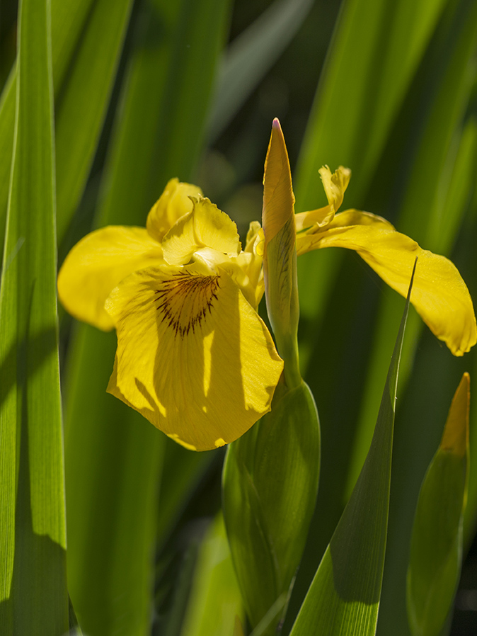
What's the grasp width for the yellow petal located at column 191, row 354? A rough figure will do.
Around 4 centimetres across.
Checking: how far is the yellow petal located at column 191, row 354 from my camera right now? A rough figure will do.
I'd say 20 centimetres.
